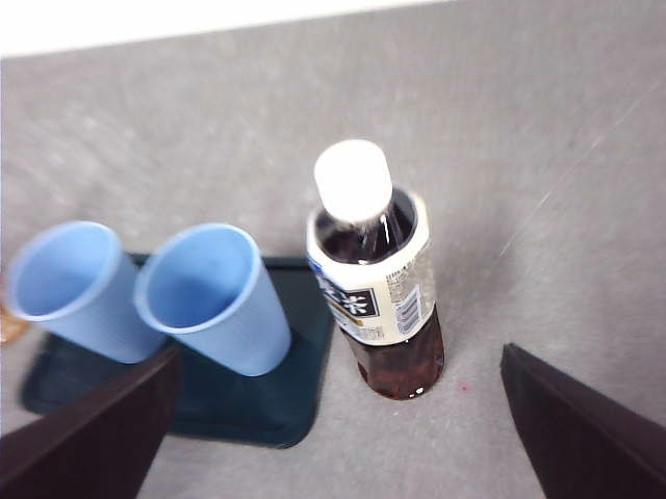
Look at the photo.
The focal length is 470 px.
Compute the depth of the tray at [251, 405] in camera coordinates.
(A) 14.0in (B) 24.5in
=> A
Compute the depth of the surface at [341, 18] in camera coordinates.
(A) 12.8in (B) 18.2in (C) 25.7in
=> C
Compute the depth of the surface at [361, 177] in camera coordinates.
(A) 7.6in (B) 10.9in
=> A
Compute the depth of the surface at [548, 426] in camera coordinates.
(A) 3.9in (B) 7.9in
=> A
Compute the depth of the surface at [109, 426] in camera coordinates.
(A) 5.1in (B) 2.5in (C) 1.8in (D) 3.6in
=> D
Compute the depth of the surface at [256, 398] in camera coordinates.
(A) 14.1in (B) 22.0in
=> A
